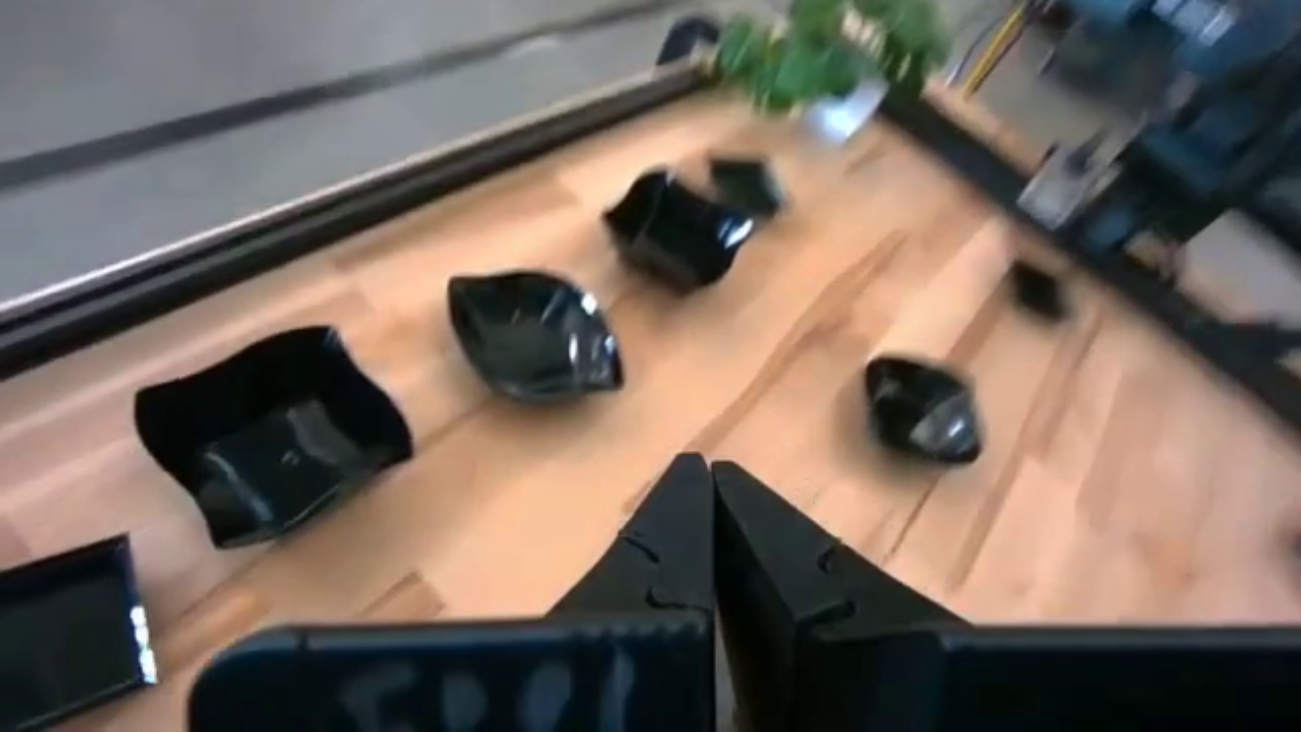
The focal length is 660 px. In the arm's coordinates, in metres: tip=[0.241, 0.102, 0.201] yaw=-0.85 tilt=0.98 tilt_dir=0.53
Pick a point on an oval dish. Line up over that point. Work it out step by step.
Oval dish: at (533, 336)
Spot straight below the gripper: (545, 688)
Error right in the image ≈ -0.025 m
Error up in the image ≈ 0.151 m
Image right, in the arm's axes = (cos(yaw), sin(yaw)) = (cos(-0.85), sin(-0.85)) = (0.660, -0.751)
Image up, in the arm's axes = (-sin(yaw), cos(yaw)) = (0.751, 0.660)
Move = error right · image right + error up · image up = -0.025 · (0.660, -0.751) + 0.151 · (0.751, 0.660) = (0.097, 0.118) m
Target = tip + move = (0.241, 0.102) + (0.097, 0.118) = (0.338, 0.220) m
Length of the move = √(0.097² + 0.118²) = 0.153 m
Lined up before the move (within 0.02 m)? 0.153 ≥ 0.02, so no
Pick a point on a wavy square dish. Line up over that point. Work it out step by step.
Wavy square dish: at (275, 432)
Spot straight below the gripper: (545, 688)
Error right in the image ≈ -0.127 m
Error up in the image ≈ 0.092 m
Image right, in the arm's axes = (cos(yaw), sin(yaw)) = (cos(-0.85), sin(-0.85)) = (0.660, -0.751)
Image up, in the arm's axes = (-sin(yaw), cos(yaw)) = (0.751, 0.660)
Move = error right · image right + error up · image up = -0.127 · (0.660, -0.751) + 0.092 · (0.751, 0.660) = (-0.015, 0.156) m
Target = tip + move = (0.241, 0.102) + (-0.015, 0.156) = (0.226, 0.258) m
Length of the move = √((-0.015)² + 0.156²) = 0.157 m
Lined up before the move (within 0.02 m)? 0.157 ≥ 0.02, so no
